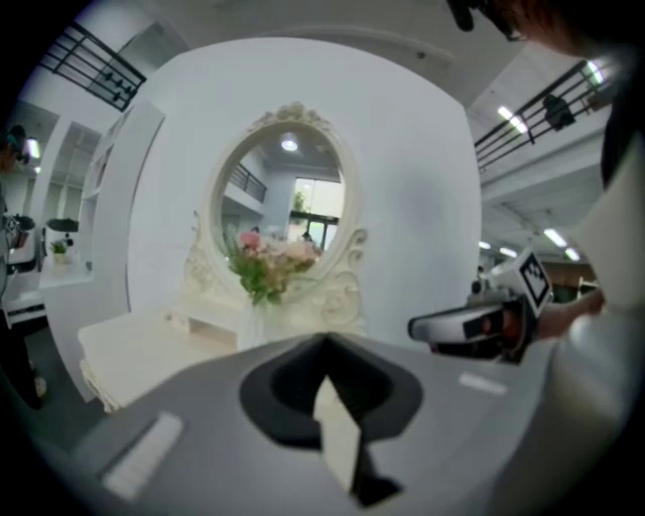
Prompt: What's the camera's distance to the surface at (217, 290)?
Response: I'd estimate 18.3 in.

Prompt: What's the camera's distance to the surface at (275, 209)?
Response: I'd estimate 19.4 in.

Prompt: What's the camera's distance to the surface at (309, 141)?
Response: I'd estimate 18.1 in.

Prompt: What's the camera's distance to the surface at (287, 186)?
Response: I'd estimate 19.2 in.

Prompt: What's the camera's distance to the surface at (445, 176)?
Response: I'd estimate 17.8 in.

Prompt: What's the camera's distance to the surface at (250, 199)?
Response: I'd estimate 19.5 in.

